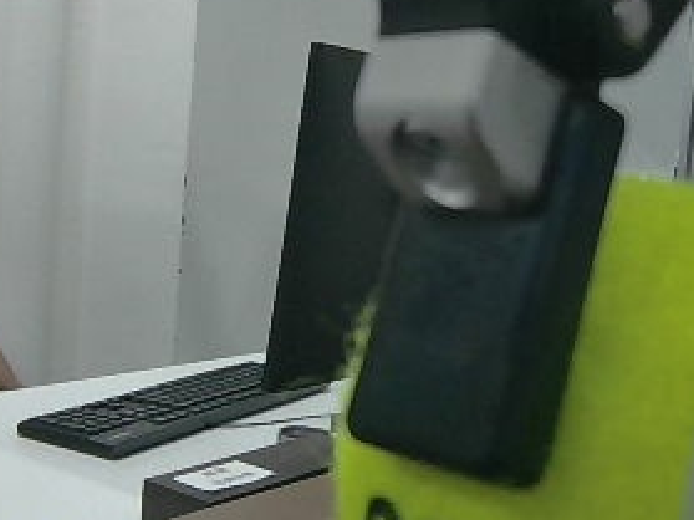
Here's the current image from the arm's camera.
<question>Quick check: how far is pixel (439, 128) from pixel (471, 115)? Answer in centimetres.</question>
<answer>0.4 centimetres</answer>
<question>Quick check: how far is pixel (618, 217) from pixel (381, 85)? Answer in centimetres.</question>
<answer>2.7 centimetres</answer>
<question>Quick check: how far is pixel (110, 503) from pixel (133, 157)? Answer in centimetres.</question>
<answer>148.9 centimetres</answer>
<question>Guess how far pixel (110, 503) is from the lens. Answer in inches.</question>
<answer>Close to 44.0 inches.</answer>
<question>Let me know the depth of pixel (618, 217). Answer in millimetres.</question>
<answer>Somewhere near 113 millimetres.</answer>
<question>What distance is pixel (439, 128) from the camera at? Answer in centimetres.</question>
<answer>10.4 centimetres, roughly.</answer>
